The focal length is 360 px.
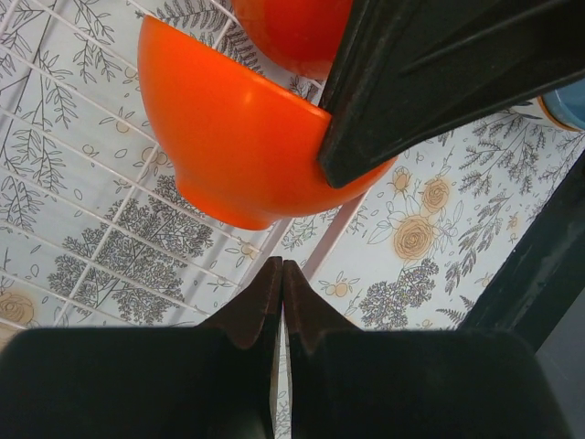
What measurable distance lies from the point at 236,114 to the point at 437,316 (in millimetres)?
316

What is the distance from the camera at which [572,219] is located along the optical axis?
1.192 ft

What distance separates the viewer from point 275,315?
3.52 inches

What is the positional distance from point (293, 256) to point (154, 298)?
11.0cm

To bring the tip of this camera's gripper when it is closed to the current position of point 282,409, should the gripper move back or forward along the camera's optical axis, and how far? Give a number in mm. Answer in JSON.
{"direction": "back", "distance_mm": 35}

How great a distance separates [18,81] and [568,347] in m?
0.58

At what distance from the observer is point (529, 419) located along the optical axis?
29 millimetres

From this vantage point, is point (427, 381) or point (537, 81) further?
point (537, 81)

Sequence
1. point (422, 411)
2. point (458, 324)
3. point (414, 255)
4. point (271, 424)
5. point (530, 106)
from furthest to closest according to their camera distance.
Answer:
point (458, 324) → point (414, 255) → point (530, 106) → point (271, 424) → point (422, 411)

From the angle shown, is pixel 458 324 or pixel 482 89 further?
pixel 458 324

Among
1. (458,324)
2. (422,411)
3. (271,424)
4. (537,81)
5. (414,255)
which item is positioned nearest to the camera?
(422,411)

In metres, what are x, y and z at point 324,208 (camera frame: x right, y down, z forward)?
(0.015, -0.005, 0.133)

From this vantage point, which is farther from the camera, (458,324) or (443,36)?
(458,324)

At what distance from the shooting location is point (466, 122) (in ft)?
0.35

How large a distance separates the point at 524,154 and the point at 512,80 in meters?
0.27

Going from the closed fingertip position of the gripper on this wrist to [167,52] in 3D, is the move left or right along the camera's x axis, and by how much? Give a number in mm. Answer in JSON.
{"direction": "left", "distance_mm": 34}

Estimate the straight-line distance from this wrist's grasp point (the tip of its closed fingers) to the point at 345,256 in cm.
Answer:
15.9

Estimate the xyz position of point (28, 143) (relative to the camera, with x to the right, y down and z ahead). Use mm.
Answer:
(-157, -49, 217)

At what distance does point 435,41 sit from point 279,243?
0.668ft

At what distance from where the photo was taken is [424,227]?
313 mm

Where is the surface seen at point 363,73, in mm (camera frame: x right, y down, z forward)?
(20, -38, 91)

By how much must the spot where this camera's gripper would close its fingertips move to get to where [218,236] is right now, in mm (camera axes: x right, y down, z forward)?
(-48, -8, 116)

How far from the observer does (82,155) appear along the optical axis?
22.7cm

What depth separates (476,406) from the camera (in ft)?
0.10

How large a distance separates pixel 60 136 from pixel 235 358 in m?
0.23

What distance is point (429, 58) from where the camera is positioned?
0.301ft

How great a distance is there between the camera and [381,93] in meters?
0.10
